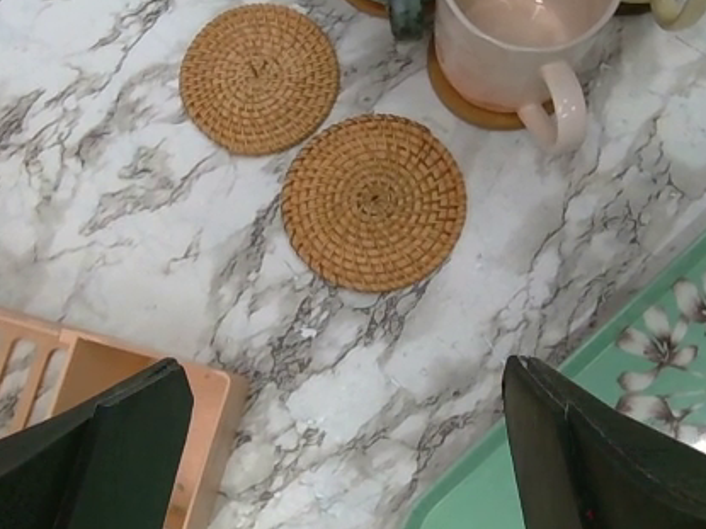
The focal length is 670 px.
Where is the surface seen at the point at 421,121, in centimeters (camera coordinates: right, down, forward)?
(4.1, -8.6, 40.5)

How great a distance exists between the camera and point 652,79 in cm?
39.7

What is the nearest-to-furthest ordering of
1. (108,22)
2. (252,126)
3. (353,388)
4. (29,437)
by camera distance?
1. (29,437)
2. (353,388)
3. (252,126)
4. (108,22)

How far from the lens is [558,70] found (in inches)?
12.32

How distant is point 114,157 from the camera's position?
418 mm

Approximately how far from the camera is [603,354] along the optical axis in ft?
1.188

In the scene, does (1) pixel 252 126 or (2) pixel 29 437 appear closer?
(2) pixel 29 437

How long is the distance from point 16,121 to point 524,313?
0.337 meters

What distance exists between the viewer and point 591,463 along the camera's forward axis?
91 millimetres

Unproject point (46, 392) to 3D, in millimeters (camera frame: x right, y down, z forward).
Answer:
(-178, 74, 389)

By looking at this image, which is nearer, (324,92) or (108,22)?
(324,92)

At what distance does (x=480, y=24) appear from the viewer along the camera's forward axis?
0.387 meters

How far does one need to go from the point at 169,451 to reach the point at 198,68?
33.3 cm

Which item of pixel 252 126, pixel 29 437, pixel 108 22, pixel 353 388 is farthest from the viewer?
pixel 108 22

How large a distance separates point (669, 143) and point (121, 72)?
0.340 metres

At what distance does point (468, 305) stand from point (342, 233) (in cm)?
8.3

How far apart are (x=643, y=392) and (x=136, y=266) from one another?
29.9 cm

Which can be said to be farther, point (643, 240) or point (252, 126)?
point (252, 126)

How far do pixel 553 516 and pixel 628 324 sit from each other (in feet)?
0.923

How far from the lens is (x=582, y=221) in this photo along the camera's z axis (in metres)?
0.383

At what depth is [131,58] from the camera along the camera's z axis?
432 millimetres

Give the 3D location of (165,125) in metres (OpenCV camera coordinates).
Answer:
(-0.116, -0.086, 0.420)

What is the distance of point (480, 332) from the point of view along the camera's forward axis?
375mm
